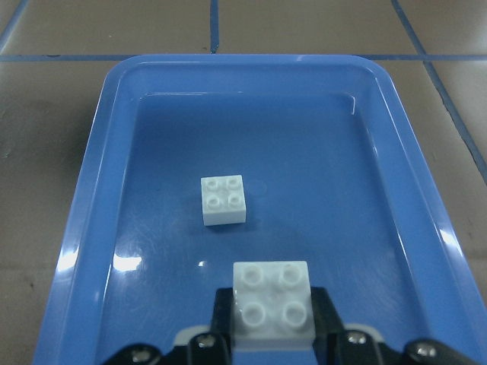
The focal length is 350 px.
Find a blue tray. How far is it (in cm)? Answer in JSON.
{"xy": [313, 128], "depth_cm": 33.2}
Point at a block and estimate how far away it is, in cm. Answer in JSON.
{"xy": [272, 311], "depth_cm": 14.0}
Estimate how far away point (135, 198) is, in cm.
28.3
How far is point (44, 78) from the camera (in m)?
0.36
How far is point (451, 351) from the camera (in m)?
0.10
